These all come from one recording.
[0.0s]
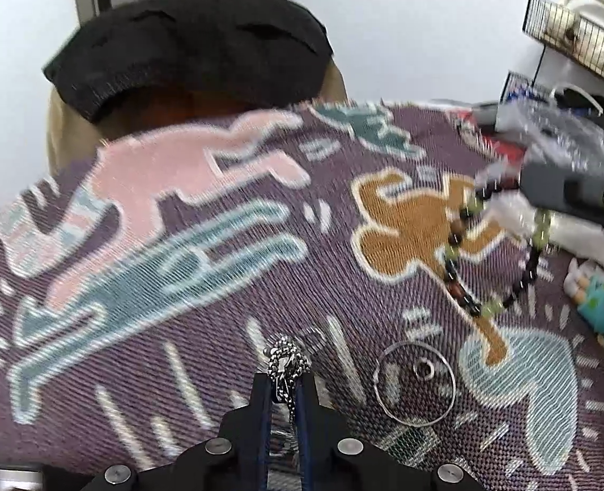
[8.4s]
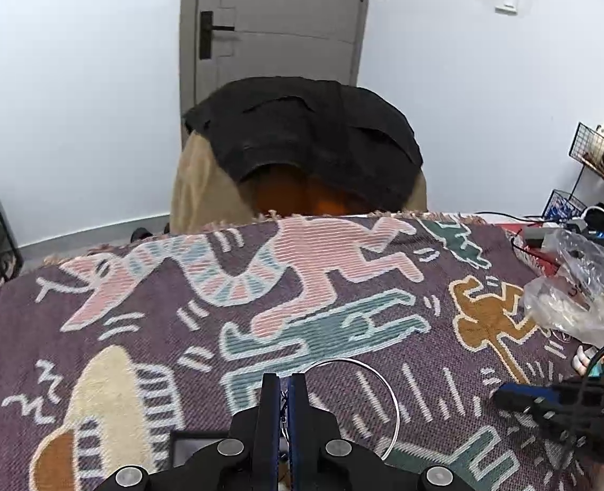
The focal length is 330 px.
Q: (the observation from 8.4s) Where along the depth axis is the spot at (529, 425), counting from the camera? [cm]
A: Roughly 24 centimeters.
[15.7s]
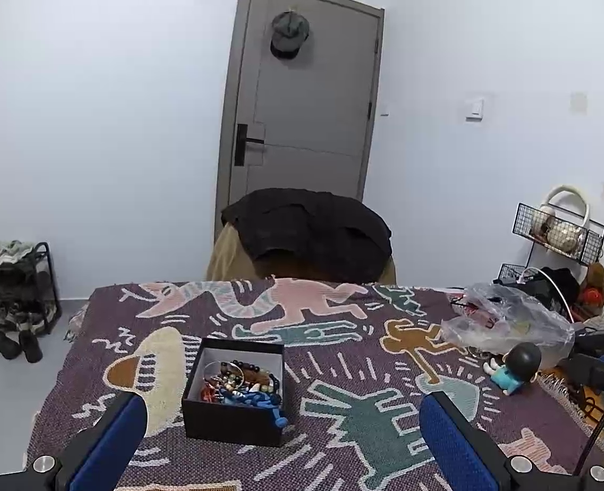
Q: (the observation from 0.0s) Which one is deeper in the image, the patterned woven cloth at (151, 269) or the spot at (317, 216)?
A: The spot at (317, 216), I'd say.
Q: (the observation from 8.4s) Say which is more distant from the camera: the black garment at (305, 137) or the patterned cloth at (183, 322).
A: The black garment lies farther out.
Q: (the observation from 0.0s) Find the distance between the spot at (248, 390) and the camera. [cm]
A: It's about 15 centimeters away.
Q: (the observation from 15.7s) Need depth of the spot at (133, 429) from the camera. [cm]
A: 8 centimeters or so.
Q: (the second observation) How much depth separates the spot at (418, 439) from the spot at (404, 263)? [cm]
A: 20 centimeters, approximately.
